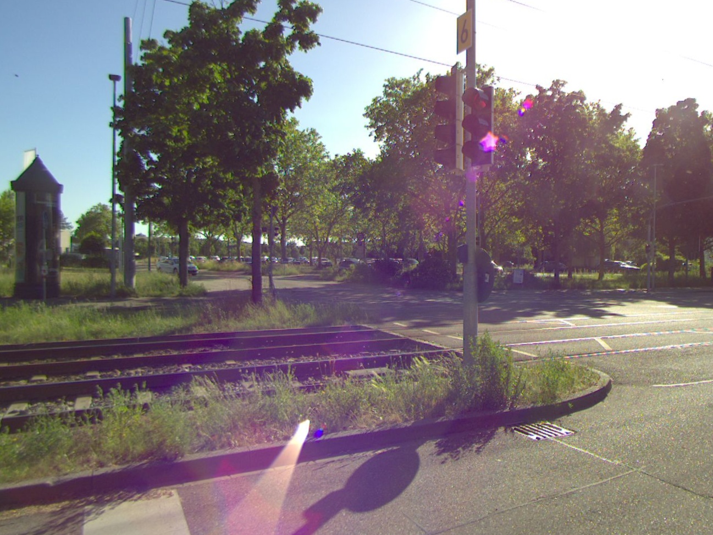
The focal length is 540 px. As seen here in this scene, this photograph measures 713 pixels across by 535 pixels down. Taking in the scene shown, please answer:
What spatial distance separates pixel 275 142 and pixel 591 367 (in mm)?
8896

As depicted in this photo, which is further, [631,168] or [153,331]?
[631,168]

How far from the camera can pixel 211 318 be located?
12.4 m

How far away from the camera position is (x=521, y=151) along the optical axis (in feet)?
107

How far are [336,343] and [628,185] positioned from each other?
37609 mm

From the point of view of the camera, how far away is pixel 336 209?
2943 inches

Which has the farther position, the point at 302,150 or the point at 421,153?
the point at 302,150

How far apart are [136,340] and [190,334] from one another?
1.30 m

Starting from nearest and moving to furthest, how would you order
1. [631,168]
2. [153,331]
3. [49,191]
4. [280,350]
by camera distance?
[280,350]
[153,331]
[49,191]
[631,168]

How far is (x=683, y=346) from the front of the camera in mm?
9248

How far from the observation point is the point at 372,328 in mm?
12047

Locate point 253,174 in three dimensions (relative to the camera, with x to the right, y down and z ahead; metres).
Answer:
(-2.50, -2.22, 13.71)

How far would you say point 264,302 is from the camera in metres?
13.8

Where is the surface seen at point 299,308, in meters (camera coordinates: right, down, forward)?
(-1.37, 0.97, 13.72)

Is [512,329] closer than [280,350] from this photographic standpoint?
No

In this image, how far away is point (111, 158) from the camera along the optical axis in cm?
2348

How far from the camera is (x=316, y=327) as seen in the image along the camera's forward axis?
12576 millimetres

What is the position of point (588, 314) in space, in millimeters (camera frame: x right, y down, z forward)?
(6610, 1276, 14794)

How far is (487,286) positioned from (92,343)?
7434mm

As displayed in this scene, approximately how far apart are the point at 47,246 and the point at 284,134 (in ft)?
44.9

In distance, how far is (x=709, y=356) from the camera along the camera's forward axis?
27.2ft

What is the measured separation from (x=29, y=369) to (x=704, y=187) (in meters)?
42.2

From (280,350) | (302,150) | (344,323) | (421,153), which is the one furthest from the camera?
(302,150)
